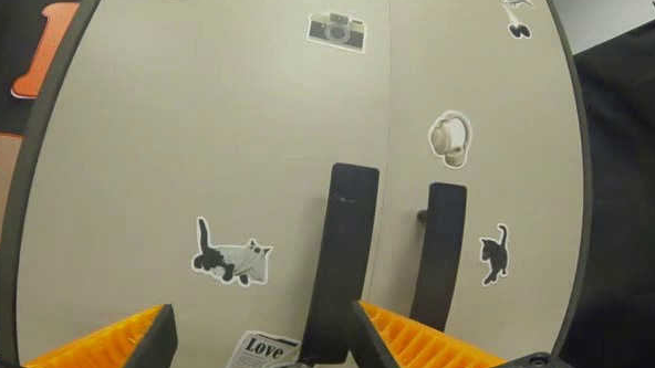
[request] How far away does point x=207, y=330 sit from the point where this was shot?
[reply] 21.8 cm.
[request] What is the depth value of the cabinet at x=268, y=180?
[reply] 24.5 cm.
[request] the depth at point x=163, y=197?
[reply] 22.2 cm.
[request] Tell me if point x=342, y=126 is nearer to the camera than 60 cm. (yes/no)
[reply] Yes.
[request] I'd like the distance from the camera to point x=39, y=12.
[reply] 54.5 cm.
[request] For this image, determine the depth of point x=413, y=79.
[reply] 29.2 cm.
